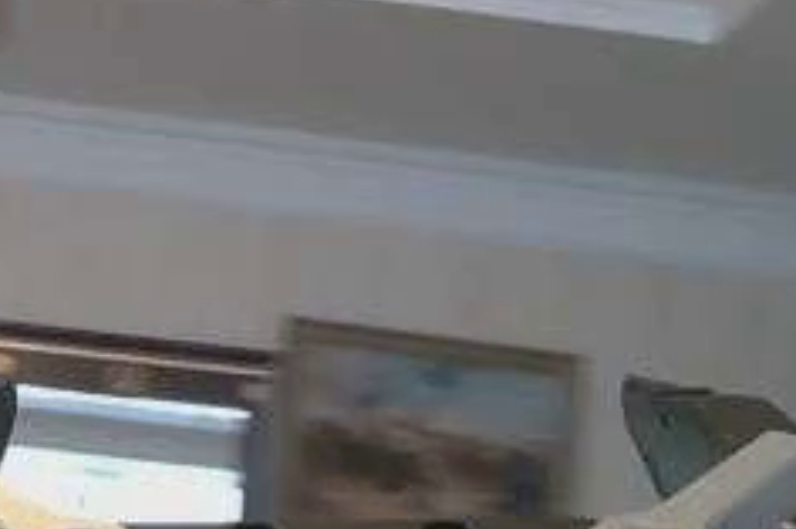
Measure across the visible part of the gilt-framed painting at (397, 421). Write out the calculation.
True span: about 84.1 cm
Edges: (261, 415), (578, 430)
Span in the image = sqrt((578 - 261)^2 + (430 - 415)^2) = 317 px
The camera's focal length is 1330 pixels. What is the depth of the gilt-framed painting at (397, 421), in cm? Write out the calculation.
Distance = focal length * true span / span in the image = 1330 * 84.1 / 317 = 352.8 cm
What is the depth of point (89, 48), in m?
3.227
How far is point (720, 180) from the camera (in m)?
3.682
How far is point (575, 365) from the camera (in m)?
3.569
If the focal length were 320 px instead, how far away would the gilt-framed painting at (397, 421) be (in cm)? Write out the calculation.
Distance = focal length * true span / span in the image = 320 * 84.1 / 317 = 84.9 cm
